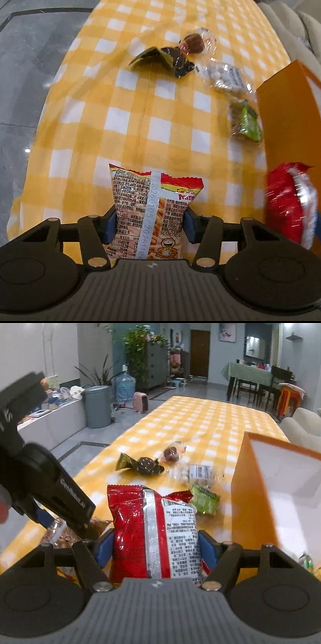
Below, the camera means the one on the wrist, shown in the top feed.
From this vantage point, how far off is the spot at 65,102? -> 182 millimetres, roughly.
Calculate the distance from the brown round snack located at 194,43 to the dark wrapped snack located at 171,60. -> Best guess: 94 millimetres.
camera-to-dark wrapped snack located at 171,60 minus camera-to-orange stick-snack bag located at 152,217? -> About 66 millimetres further away.
By how much does the camera's distance to the brown round snack located at 194,43 exceed its distance to the yellow checked table located at 126,118? -> Around 38 millimetres deeper.
am i right that the spot at 10,110 is further from camera than the green packet located at 249,123 -> Yes.
